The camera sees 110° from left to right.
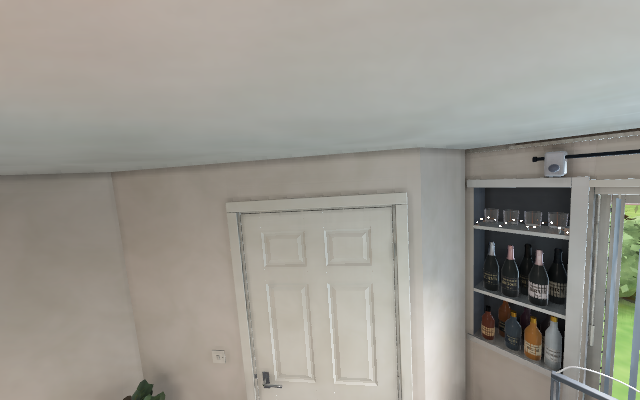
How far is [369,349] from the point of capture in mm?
1304

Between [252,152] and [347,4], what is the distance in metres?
0.813

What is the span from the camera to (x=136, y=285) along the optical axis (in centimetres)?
145.3

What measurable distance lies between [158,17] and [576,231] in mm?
1717

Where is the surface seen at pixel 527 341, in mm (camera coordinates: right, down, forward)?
(1243, 847, 1354)

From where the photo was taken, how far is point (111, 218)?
139.8 centimetres

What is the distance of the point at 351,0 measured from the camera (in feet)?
0.499

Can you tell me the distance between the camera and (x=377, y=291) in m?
1.258

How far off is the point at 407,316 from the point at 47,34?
147.8 centimetres

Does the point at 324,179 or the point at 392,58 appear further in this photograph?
the point at 324,179

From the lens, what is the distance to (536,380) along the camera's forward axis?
1328 millimetres

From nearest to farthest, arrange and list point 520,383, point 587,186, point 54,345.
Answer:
point 587,186 < point 54,345 < point 520,383

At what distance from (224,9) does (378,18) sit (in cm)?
11.1

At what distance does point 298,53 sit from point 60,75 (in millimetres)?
236

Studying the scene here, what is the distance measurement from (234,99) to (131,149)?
1.798ft

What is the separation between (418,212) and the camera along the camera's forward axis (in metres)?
1.186

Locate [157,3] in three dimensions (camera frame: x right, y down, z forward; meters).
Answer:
(-0.103, -0.125, 0.144)

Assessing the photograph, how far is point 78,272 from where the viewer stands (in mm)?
1321

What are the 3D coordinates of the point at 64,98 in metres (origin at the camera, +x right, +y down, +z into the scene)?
(-0.313, -0.124, 0.277)

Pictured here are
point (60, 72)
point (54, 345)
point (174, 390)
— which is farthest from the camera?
point (174, 390)

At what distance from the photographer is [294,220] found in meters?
1.273

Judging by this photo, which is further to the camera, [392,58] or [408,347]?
[408,347]

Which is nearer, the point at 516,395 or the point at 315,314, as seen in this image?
the point at 315,314
